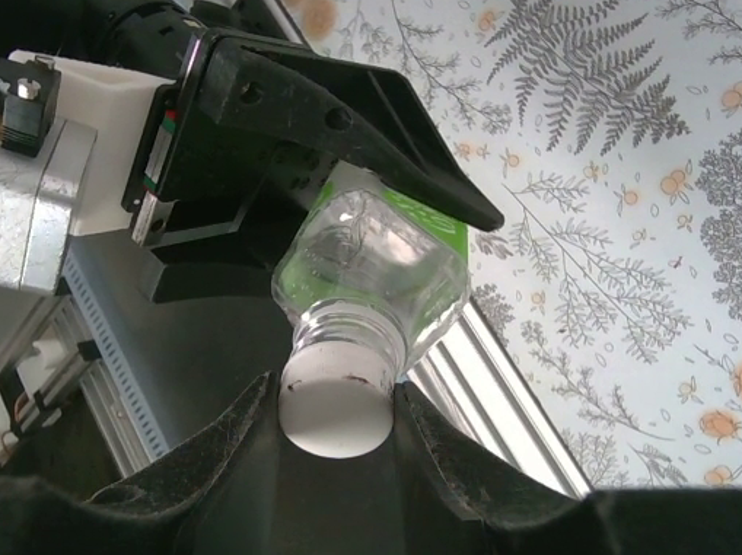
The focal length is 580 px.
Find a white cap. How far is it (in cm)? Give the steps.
Location: (336, 395)
Edge pixels: (334, 458), (338, 341)
Span in the image = sqrt((338 - 334)^2 + (458 - 341)^2) = 117 px
Actual span ≈ 3.0 cm
Distance = focal length * actual span / span in the image = 580 * 3.0 / 117 = 14.9 cm
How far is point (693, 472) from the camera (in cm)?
39.5
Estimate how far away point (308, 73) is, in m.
0.200
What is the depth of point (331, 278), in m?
0.173
